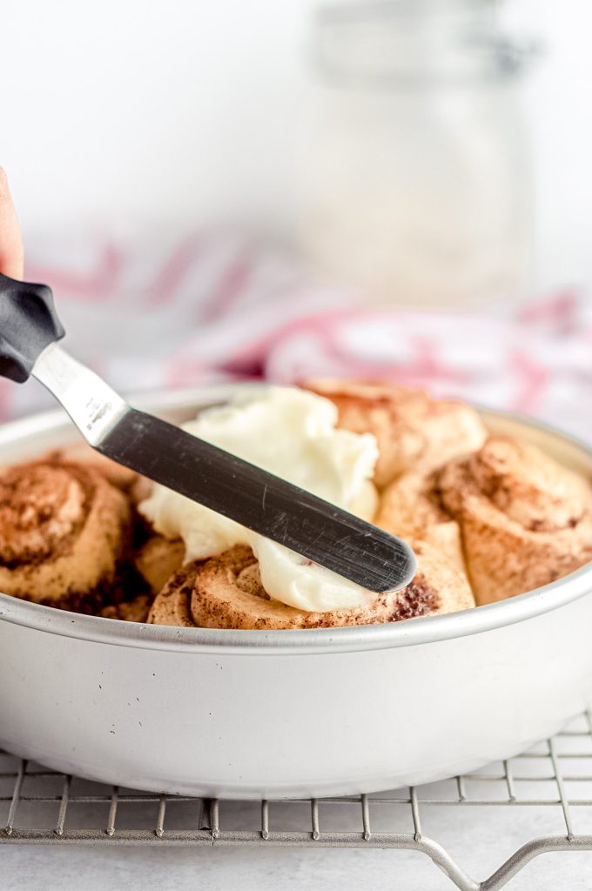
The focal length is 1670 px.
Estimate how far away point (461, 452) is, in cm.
54.5
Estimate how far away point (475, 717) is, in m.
0.451
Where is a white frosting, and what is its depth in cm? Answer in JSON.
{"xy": [292, 458], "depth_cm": 51.3}
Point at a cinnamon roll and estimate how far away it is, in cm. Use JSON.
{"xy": [255, 606], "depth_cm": 45.3}
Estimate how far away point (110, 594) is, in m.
0.500
